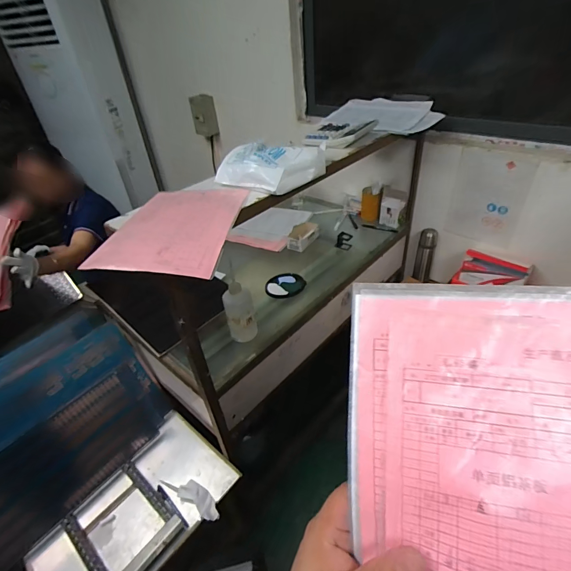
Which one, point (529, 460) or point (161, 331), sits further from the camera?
point (161, 331)

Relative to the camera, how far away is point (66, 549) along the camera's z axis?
863mm

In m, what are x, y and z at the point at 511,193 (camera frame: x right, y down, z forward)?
(0.684, -0.277, 1.057)

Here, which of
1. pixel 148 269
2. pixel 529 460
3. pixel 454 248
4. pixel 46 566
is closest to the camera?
pixel 529 460

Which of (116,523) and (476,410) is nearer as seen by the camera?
(476,410)

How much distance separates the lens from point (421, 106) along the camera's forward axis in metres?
1.078

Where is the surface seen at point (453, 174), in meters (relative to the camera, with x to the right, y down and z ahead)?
(0.548, -0.364, 1.144)

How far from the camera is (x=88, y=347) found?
92.6 centimetres

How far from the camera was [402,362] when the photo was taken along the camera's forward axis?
252 millimetres

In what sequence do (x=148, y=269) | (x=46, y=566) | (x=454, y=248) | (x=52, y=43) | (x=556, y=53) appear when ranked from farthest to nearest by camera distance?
(x=52, y=43) > (x=454, y=248) > (x=556, y=53) > (x=46, y=566) > (x=148, y=269)

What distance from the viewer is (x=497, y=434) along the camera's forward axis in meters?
0.225

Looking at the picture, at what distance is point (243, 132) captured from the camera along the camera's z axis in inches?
70.15

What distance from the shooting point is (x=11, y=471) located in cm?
77.9

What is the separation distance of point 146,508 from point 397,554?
871 mm

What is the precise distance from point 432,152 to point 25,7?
75.90 inches

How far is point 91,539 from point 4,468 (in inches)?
10.34

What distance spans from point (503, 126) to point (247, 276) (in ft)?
3.156

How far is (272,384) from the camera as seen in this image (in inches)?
38.74

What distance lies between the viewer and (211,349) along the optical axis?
1.062 meters

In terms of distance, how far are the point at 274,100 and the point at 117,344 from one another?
4.455 ft

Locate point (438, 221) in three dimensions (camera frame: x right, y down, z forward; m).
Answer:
(0.550, -0.230, 1.259)

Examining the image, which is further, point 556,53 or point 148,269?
point 556,53

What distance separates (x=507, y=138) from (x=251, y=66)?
115.6 centimetres
